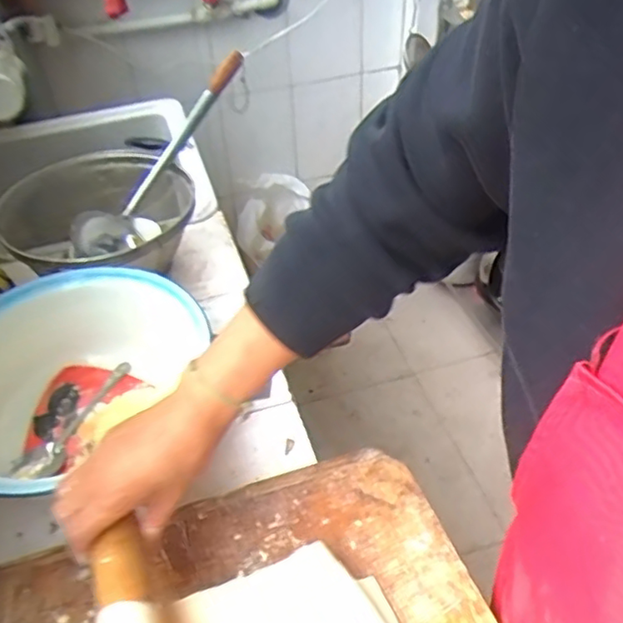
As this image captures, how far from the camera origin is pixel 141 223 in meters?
0.824

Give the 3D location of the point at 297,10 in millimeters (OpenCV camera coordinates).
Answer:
(-32, -698, 1443)

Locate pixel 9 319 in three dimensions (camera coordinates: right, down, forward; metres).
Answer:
(-0.310, 0.008, 0.639)

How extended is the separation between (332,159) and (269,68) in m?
0.367

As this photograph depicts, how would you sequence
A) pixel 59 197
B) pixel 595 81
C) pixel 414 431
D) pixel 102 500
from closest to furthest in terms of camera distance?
1. pixel 595 81
2. pixel 102 500
3. pixel 59 197
4. pixel 414 431

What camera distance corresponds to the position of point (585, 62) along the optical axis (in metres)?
0.196

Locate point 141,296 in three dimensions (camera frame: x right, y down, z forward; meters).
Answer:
(-0.195, -0.017, 0.714)

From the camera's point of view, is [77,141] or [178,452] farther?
[77,141]

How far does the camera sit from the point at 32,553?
531mm

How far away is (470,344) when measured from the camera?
162.1 centimetres

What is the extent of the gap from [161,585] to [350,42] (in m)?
1.394

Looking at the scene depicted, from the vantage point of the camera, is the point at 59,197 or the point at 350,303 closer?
the point at 350,303

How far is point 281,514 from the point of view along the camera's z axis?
1.812ft

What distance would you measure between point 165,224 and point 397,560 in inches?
23.18

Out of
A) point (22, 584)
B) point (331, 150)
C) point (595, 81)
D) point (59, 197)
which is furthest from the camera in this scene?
point (331, 150)

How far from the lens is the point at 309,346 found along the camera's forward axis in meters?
0.440

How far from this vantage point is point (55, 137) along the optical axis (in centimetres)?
114.1

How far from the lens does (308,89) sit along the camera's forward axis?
159.5cm

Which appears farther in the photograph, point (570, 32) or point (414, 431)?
point (414, 431)

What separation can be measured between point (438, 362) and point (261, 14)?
0.969 m

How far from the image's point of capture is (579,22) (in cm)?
19.4

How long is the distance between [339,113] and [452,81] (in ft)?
4.742

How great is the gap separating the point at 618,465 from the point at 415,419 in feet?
4.415
